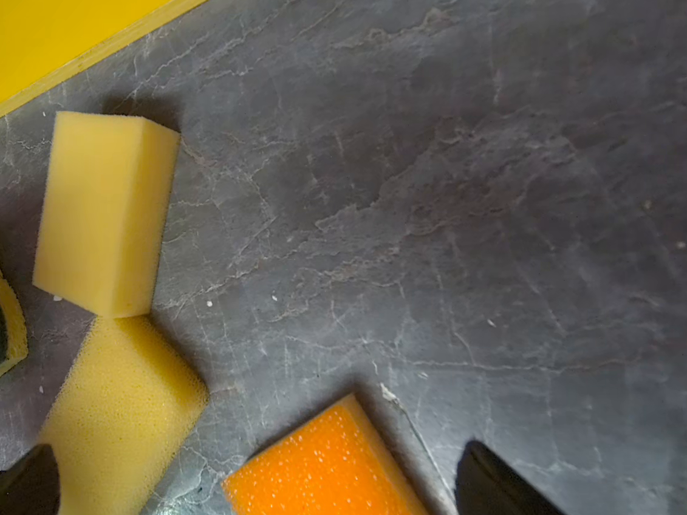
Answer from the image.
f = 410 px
In this photo, does the orange sponge @ [338, 513] lie less than 80 mm from the point the shot was taken from?
[a] Yes [b] No
=> b
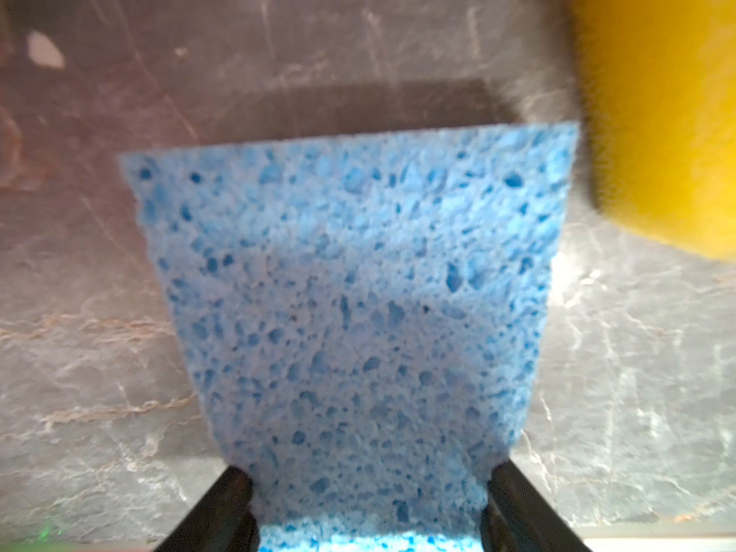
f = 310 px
In this photo, does the yellow sponge @ [696, 119] lie less than 30 mm from the point the shot was taken from?
[a] Yes [b] No
=> b
